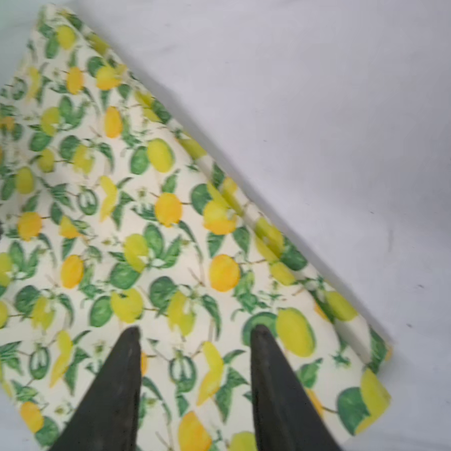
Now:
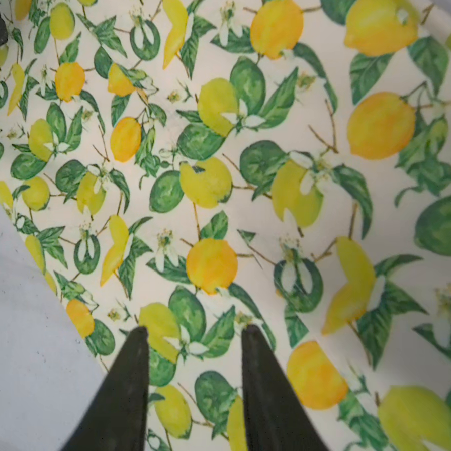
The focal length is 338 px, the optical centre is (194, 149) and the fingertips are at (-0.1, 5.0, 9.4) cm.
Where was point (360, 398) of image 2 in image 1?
[218, 445]
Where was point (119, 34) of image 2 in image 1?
[69, 196]
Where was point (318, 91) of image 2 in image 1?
[192, 249]
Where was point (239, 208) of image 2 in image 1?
[148, 323]
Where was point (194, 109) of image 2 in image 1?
[120, 251]
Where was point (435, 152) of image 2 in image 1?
[249, 288]
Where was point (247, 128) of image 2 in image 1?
[154, 267]
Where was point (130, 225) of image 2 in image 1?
[74, 337]
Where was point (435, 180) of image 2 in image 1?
[250, 304]
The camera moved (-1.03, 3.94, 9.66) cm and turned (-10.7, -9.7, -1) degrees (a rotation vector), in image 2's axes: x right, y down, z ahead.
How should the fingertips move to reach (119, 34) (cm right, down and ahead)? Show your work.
Match in image 1: (69, 196)
Lens distortion: small, but non-square pixels can throw off triangulation
Estimated depth ≈ 18.7 cm
Right of the camera ≈ -4.2 cm
Down from the camera ≈ -5.9 cm
Offset = (right, down, depth) - fingertips = (-4.2, -5.9, 18.7) - (-0.1, 5.0, 9.4) = (-4.1, -10.9, 9.3) cm
Between the fingers? no
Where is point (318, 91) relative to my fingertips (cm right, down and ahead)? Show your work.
Match in image 1: (192, 249)
Lens distortion: small, but non-square pixels can throw off triangulation
Estimated depth ≈ 13.4 cm
Right of the camera ≈ 4.9 cm
Down from the camera ≈ -2.1 cm
Offset = (right, down, depth) - fingertips = (4.9, -2.1, 13.4) - (-0.1, 5.0, 9.4) = (5.0, -7.1, 4.0) cm
Between the fingers? no
